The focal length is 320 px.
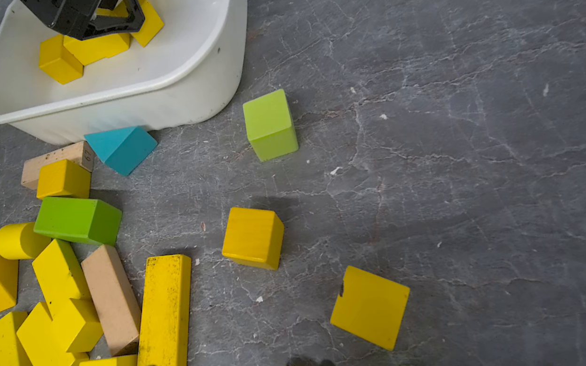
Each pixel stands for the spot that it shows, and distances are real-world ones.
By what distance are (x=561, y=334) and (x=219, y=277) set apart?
183mm

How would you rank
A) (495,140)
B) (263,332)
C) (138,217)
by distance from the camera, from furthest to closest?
1. (138,217)
2. (495,140)
3. (263,332)

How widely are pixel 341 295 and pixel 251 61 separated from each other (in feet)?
0.65

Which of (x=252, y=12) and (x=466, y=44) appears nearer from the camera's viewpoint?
(x=466, y=44)

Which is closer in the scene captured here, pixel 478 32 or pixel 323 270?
pixel 323 270

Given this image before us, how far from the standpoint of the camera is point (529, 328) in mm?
179

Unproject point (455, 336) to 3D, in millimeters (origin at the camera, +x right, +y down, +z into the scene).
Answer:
(83, 76, 181)

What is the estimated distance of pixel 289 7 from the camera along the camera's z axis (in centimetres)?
29.2

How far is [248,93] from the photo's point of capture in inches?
10.51

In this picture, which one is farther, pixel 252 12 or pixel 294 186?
pixel 252 12

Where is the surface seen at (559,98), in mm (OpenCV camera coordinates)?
(150, -44, 221)

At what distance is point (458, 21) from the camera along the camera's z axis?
0.25 meters

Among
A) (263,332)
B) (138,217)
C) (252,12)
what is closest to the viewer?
(263,332)

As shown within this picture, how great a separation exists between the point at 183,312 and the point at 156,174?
114 millimetres

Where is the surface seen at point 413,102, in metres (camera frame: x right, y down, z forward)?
(0.077, -0.049, 0.237)

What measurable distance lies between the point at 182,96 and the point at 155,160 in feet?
0.22

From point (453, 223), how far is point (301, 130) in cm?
11.2

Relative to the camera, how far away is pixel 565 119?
0.709ft

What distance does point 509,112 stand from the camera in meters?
0.22

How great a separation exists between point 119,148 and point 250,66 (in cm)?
12.7

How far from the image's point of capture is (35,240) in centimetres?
23.2

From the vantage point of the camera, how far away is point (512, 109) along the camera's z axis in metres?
0.22

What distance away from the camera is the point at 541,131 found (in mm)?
216
